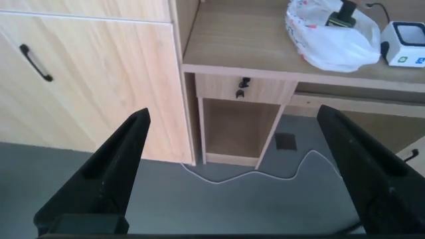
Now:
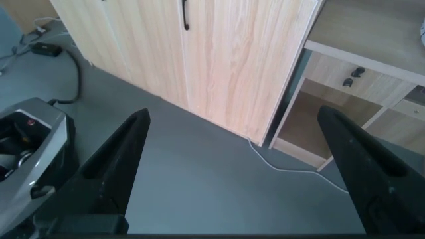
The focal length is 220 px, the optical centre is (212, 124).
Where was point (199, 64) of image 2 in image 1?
[88, 111]
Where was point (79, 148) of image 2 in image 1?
out of view
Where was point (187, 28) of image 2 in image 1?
[50, 79]
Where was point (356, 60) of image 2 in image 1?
[238, 72]
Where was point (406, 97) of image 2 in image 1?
[295, 92]
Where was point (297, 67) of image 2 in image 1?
[190, 87]
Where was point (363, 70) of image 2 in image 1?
[248, 79]
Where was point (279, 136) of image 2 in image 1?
[207, 151]
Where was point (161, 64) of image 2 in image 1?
[46, 120]
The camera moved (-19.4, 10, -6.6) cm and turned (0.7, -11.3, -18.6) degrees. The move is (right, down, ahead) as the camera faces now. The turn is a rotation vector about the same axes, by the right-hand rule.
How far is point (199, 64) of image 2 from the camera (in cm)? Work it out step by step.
In image 1: (88, 111)
Lens distortion: small
Corrected for the turn = (88, 111) rotated by (-0.7, 11.3, 18.6) degrees = (149, 86)
Disparity in x = 149 - 199 = -50 px
Pixels from centre = 149 - 212 = -63 px
Depth = (focal length * move right - pixels from centre * move ahead) / disparity = (220 * (-19.4) - (-63) * (-6.6)) / (-50) = (-4268 - 415.8) / (-50) = -4683.8 / (-50) = 93.7 cm
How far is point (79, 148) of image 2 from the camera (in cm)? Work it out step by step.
In image 1: out of view, so can't triangulate
Depth ~ 112.4 cm
